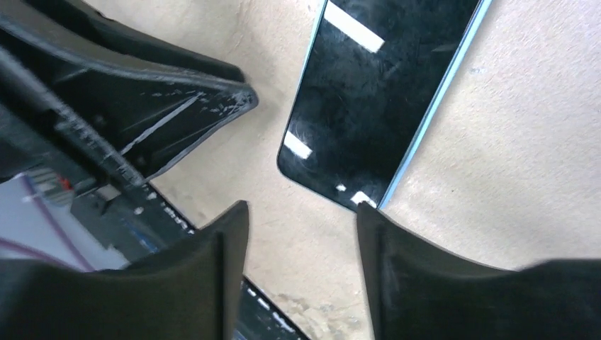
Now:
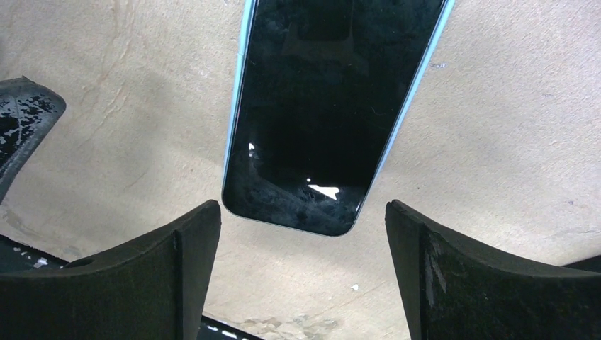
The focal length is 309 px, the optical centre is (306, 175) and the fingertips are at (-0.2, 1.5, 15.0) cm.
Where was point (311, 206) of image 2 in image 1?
[345, 181]
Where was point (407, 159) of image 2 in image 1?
[442, 158]
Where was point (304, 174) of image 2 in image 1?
[342, 149]
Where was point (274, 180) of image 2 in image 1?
[318, 151]
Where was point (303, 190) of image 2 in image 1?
[340, 163]
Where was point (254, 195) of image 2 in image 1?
[301, 160]
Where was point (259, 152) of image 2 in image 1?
[310, 126]
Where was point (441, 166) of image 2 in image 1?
[477, 171]
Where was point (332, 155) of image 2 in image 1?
[367, 136]
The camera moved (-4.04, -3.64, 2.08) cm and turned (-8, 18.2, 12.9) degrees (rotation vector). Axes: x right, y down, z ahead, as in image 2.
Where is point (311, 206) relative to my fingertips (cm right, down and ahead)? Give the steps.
Same point in image 1: (345, 181)
Lens distortion: small
Corrected for the turn = (345, 181) rotated by (8, -18.2, -12.9) degrees = (242, 140)
Parallax in x = 242 − 311 = -69 px
Pixels from centre = 242 − 306 = -64 px
Depth = (focal length × move right − pixels from centre × move ahead) / parallax = (309 × (-4.04) − (-64) × 2.08) / (-69) = (-1248.36 − (-133.12)) / (-69) = -1115.24 / (-69) = 16.2 cm
Right of the camera = (x − centre x) × depth / focal length = (311 − 306) × 16.2 / 309 = 0.3 cm
Down from the camera = (y − centre y) × depth / focal length = (206 − 175) × 16.2 / 309 = 1.6 cm
Offset = (right, down, depth) − fingertips = (0.3, 1.6, 16.2) − (-0.2, 1.5, 15.0) = (0.5, 0.1, 1.2) cm
Between the fingers? maybe
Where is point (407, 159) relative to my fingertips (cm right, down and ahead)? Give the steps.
Same point in image 1: (442, 158)
Lens distortion: small
Corrected for the turn = (442, 158) rotated by (8, -18.2, -12.9) degrees = (327, 99)
Parallax in x = 327 − 407 = -80 px
Pixels from centre = 327 − 306 = 21 px
Depth = (focal length × move right − pixels from centre × move ahead) / parallax = (309 × (-4.04) − 21 × 2.08) / (-80) = (-1248.36 − 43.68) / (-80) = -1292.04 / (-80) = 16.2 cm
Right of the camera = (x − centre x) × depth / focal length = (407 − 306) × 16.2 / 309 = 5.3 cm
Down from the camera = (y − centre y) × depth / focal length = (159 − 175) × 16.2 / 309 = -0.8 cm
Offset = (right, down, depth) − fingertips = (5.3, -0.8, 16.2) − (-0.2, 1.5, 15.0) = (5.5, -2.3, 1.2) cm
Between the fingers? no
